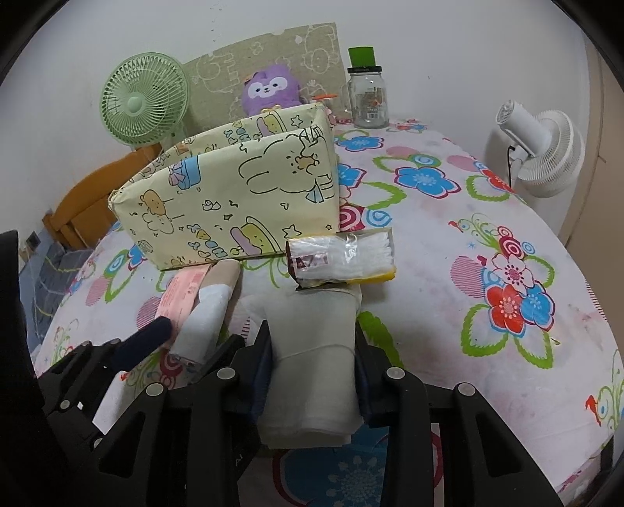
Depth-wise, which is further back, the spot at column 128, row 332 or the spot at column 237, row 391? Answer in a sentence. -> In terms of distance to the camera, between the spot at column 128, row 332 and the spot at column 237, row 391 the larger belongs to the spot at column 128, row 332.
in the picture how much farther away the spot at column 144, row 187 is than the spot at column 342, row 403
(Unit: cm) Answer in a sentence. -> Measured from the camera, the spot at column 144, row 187 sits behind the spot at column 342, row 403 by 7.0 centimetres.
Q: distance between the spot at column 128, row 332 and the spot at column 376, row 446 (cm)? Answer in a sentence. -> The spot at column 376, row 446 lies at a distance from the spot at column 128, row 332 of about 22.6 centimetres.
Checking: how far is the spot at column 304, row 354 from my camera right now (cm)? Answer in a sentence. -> The image puts the spot at column 304, row 354 at a depth of 9.2 centimetres.
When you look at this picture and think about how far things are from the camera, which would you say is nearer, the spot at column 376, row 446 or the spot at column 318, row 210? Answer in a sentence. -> Out of the spot at column 376, row 446 and the spot at column 318, row 210, closest to the camera is the spot at column 376, row 446.
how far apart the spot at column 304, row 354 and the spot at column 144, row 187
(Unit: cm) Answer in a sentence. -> The spot at column 304, row 354 and the spot at column 144, row 187 sit about 16.7 centimetres from each other.
